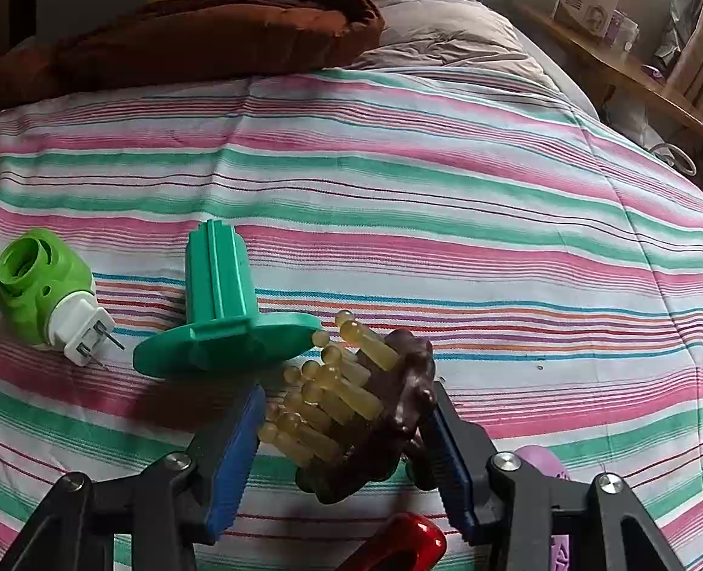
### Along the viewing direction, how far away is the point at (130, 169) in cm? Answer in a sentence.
In this image, the depth of the point at (130, 169) is roughly 20.9 centimeters.

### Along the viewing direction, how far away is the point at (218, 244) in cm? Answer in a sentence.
In this image, the depth of the point at (218, 244) is roughly 14.7 centimeters.

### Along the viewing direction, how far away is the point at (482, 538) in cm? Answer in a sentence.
In this image, the depth of the point at (482, 538) is roughly 6.2 centimeters.

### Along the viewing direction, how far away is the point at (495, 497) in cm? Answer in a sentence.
In this image, the depth of the point at (495, 497) is roughly 6.8 centimeters.

